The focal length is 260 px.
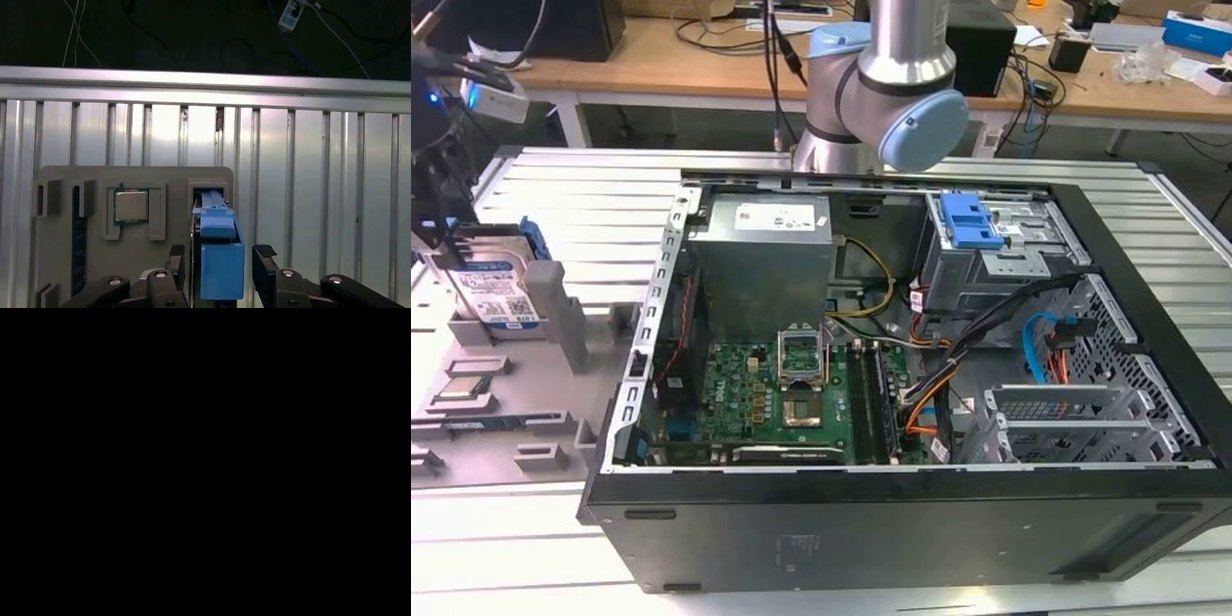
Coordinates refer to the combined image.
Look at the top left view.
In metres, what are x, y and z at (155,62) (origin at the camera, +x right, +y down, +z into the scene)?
(-0.214, -0.420, 1.131)

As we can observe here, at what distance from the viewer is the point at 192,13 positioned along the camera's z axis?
113.0 cm

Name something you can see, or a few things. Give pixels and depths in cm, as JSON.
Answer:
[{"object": "grey holder", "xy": [97, 257], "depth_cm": 26.8}, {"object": "ribbed metal counter", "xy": [308, 193], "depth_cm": 28.4}, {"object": "processor chip", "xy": [132, 205], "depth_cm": 26.1}]

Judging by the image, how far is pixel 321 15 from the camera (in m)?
1.15

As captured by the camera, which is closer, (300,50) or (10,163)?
(10,163)

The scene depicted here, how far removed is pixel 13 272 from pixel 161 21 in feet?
3.69

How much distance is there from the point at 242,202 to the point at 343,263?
0.443ft

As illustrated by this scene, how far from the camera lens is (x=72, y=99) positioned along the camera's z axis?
0.925 feet

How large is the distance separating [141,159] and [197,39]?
3.287ft

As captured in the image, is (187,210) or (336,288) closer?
(336,288)

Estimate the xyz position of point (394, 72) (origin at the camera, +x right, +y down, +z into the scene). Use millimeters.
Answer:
(872, -386, 1156)

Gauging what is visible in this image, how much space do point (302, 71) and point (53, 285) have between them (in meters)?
1.19

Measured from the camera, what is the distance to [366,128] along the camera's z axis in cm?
28.7

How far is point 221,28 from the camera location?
3.714ft

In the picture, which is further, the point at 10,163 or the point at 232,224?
the point at 10,163

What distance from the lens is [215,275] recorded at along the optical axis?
0.12m

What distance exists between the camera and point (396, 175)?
28.8 centimetres

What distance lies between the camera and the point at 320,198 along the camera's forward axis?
0.28 metres
